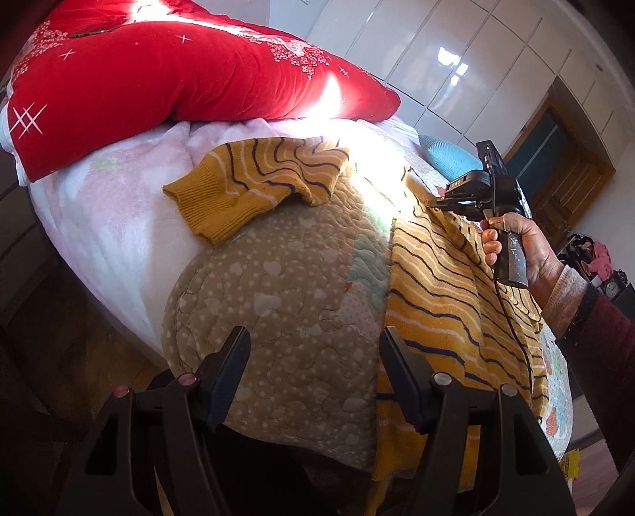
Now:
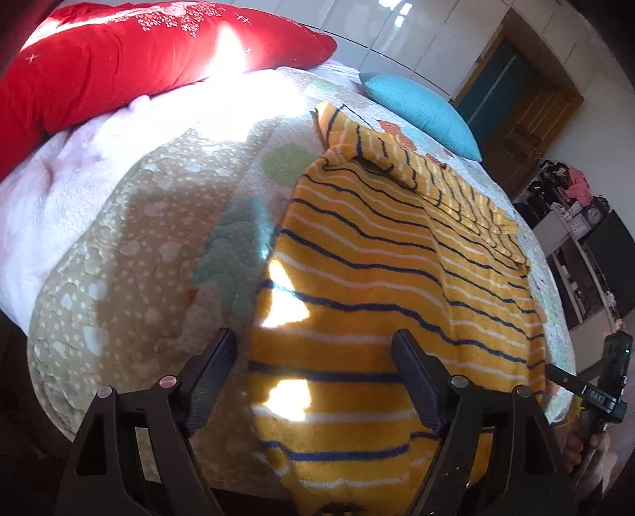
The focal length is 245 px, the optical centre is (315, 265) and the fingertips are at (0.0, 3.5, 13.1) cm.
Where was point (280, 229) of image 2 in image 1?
[392, 261]
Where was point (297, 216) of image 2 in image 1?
[400, 254]
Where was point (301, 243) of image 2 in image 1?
[404, 272]
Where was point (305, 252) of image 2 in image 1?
[407, 278]
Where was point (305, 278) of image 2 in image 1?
[410, 293]
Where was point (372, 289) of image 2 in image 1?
[445, 308]
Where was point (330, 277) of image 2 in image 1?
[422, 297]
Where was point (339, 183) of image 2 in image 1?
[420, 237]
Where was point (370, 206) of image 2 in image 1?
[437, 257]
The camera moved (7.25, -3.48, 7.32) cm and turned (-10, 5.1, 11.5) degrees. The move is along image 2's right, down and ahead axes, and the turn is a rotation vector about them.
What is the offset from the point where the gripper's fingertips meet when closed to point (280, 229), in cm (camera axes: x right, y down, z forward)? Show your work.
In image 1: (392, 261)
Lens distortion: small
With the camera's turn undone = (392, 261) rotated by (10, -5.1, -11.5) degrees = (364, 205)
Disparity in x = 364 - 280 = 84 px
Pixels from centre = 364 - 315 = 49 px
Depth = (focal length * move right - pixels from centre * move ahead) / disparity = (245 * 7.25 - 49 * 7.32) / 84 = (1776.25 - 358.68) / 84 = 1417.57 / 84 = 16.9 cm
Right of the camera = (x - centre x) * depth / focal length = (280 - 315) * 16.9 / 245 = -2.4 cm
Down from the camera = (y - centre y) * depth / focal length = (229 - 265) * 16.9 / 245 = -2.5 cm
Offset = (right, down, depth) - fingertips = (-2.4, -2.5, 16.9) - (0.0, 3.5, 13.1) = (-2.4, -6.0, 3.8) cm
Between the fingers? no
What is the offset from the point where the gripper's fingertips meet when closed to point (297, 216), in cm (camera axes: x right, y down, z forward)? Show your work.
In image 1: (400, 254)
Lens distortion: too large to triangulate
Depth by eye: about 17.3 cm
Right of the camera: about -1.2 cm
Down from the camera: about -3.6 cm
Offset = (right, down, depth) - fingertips = (-1.2, -3.6, 17.3) - (0.0, 3.5, 13.1) = (-1.2, -7.1, 4.2) cm
Between the fingers? no
